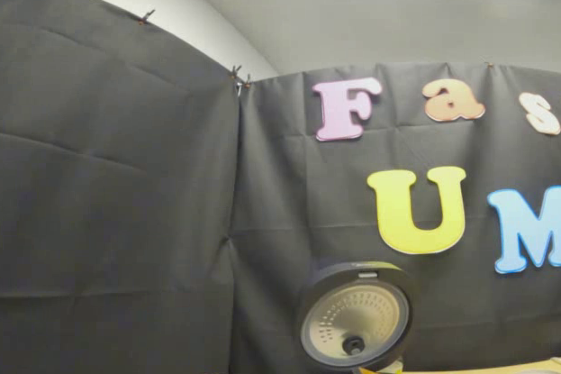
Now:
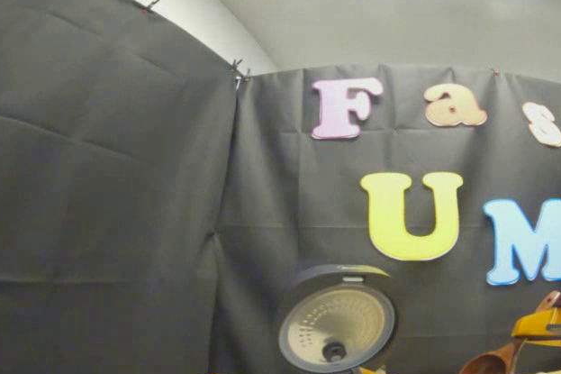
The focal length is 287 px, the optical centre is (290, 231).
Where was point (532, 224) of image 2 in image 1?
[536, 212]
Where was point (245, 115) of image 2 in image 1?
[249, 121]
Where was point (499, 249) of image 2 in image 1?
[505, 238]
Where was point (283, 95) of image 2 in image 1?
[285, 100]
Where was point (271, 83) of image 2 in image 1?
[272, 88]
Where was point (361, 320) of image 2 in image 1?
[377, 314]
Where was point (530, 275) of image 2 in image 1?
[537, 262]
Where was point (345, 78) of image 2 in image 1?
[344, 80]
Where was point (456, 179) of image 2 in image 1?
[459, 172]
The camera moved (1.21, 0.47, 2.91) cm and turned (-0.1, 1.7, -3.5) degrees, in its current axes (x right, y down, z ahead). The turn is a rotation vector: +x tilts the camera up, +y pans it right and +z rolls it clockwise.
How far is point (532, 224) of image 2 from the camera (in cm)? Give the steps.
Same point in image 1: (536, 212)
Lens distortion: too large to triangulate
Depth ≈ 73.9 cm
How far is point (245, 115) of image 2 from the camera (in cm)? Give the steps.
Same point in image 1: (249, 121)
Lens distortion: too large to triangulate
Depth ≈ 121.3 cm
